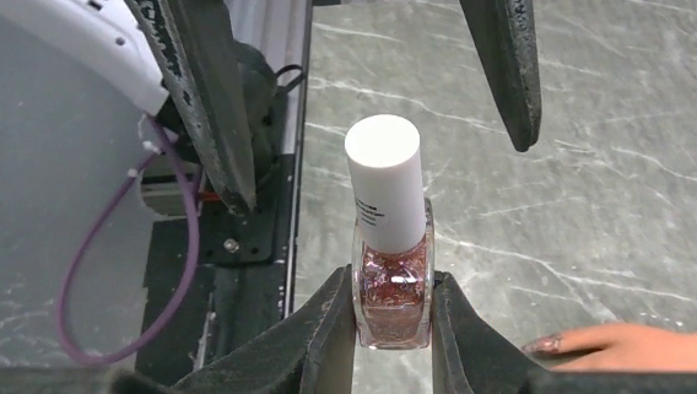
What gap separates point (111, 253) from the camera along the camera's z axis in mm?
512

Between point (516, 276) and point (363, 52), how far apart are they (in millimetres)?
306

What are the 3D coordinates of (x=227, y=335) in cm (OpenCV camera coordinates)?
(-10.0, 11.6, 45.7)

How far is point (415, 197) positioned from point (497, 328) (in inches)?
13.71

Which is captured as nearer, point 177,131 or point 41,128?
point 177,131

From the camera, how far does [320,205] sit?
510 mm

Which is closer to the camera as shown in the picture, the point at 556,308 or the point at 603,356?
the point at 603,356

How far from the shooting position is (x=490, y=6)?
4.53 inches

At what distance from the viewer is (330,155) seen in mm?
538

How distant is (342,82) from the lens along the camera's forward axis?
583 millimetres

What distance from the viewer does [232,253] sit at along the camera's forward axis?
487mm

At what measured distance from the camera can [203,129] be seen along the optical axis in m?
0.116

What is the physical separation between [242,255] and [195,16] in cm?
38.0

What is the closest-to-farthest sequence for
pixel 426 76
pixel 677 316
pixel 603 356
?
pixel 603 356, pixel 677 316, pixel 426 76

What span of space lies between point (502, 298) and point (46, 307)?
39.6cm

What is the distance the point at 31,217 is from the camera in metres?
0.545

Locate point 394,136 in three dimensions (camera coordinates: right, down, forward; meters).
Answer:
(0.010, -0.012, 0.109)

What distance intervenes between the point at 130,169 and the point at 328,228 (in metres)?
0.208

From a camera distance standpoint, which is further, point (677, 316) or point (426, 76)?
point (426, 76)

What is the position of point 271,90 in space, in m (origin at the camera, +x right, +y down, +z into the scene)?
(-0.060, -0.085, 0.442)

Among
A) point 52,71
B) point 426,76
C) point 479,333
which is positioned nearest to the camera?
point 479,333

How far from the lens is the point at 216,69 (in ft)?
0.409

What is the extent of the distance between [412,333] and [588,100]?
47.0 centimetres
